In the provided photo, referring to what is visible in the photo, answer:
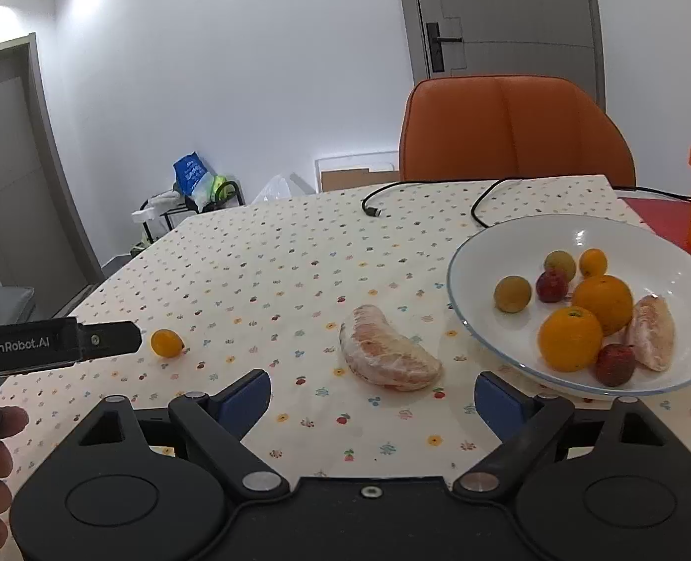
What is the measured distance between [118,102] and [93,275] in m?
1.320

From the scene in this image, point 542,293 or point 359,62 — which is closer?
point 542,293

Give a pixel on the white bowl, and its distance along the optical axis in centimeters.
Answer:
(466, 301), 22.6 centimeters

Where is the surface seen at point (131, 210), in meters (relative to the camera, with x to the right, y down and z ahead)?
(-1.526, -0.498, 2.286)

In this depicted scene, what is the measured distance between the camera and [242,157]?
74.62 inches

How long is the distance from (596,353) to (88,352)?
0.275m

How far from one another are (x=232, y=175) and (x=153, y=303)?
175.5cm

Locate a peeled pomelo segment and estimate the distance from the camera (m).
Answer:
[652, 324], 0.170 m

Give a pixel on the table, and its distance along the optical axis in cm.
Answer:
(272,266), 39.1 cm

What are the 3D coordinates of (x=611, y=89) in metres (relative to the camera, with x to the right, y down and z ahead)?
(1.153, -0.860, 1.160)

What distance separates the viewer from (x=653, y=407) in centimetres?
15.0

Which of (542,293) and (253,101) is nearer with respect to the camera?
(542,293)

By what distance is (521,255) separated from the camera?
280 millimetres

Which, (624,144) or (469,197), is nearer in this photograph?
(469,197)

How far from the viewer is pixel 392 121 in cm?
162.7

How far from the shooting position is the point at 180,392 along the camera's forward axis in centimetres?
24.7

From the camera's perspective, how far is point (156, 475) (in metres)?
0.054

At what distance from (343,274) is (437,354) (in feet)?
0.456

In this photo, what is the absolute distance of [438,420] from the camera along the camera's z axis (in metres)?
0.190

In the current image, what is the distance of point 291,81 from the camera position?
1623mm
